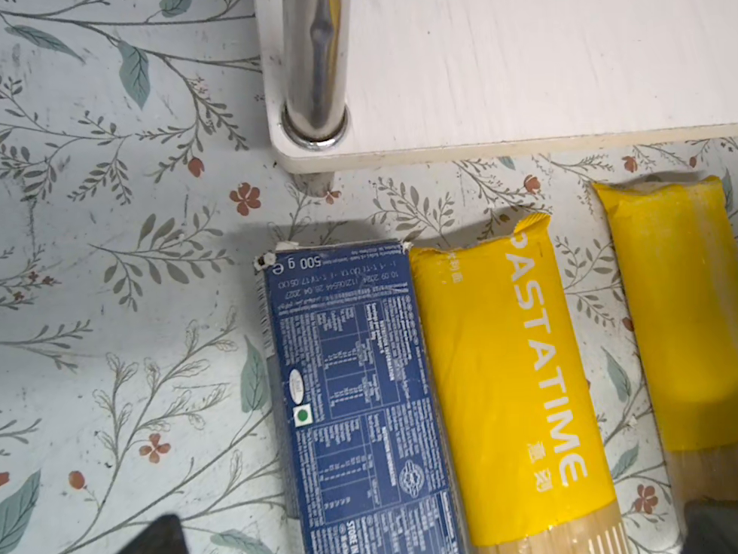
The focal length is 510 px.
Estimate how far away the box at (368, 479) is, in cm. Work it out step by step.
Real span ≈ 7.1 cm
Opposite edges: (294, 491), (450, 467)
Span in pixels = √((450 - 294)² + (491 - 467)²) = 158 px
Depth = focal length · real span / span in pixels = 510 · 7.1 / 158 = 22.9 cm
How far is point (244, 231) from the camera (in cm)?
27.6
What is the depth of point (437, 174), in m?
0.314
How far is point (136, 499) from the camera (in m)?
0.234
